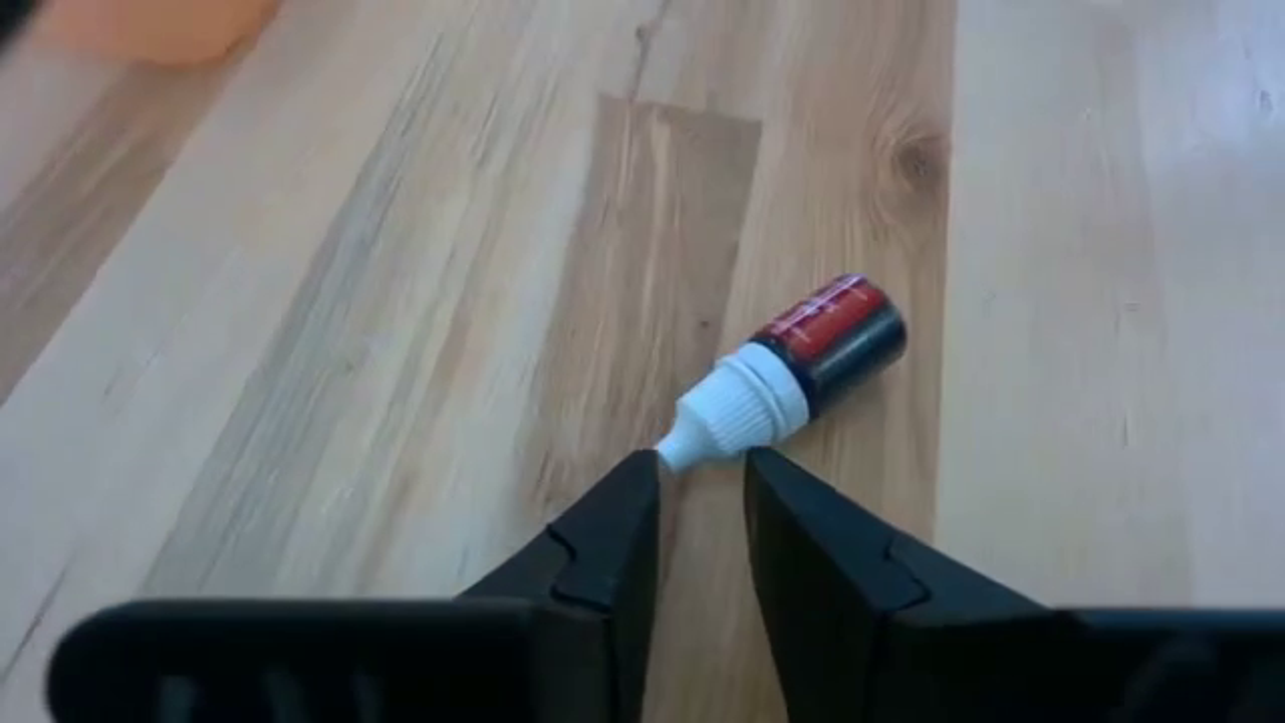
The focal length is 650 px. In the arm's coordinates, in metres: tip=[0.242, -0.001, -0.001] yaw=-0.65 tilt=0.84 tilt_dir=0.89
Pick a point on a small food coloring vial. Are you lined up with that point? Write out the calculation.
Small food coloring vial: at (806, 352)
Spot straight below the gripper: (702, 493)
Offset right in the picture ≈ 0.017 m
Offset up in the picture ≈ 0.019 m
Picture right, in the arm's axes = (cos(yaw), sin(yaw)) = (cos(-0.65), sin(-0.65)) = (0.796, -0.605)
Picture up, in the arm's axes = (-sin(yaw), cos(yaw)) = (0.605, 0.796)
Move = offset right × picture right + offset up × picture up = 0.017 × (0.796, -0.605) + 0.019 × (0.605, 0.796) = (0.025, 0.005) m
Goal = tip + move = (0.242, -0.001) + (0.025, 0.005) = (0.267, 0.004) m
Length of the move = √(0.025² + 0.005²) = 0.025 m
Lined up (within 0.02 m)? 0.025 ≥ 0.02, so no
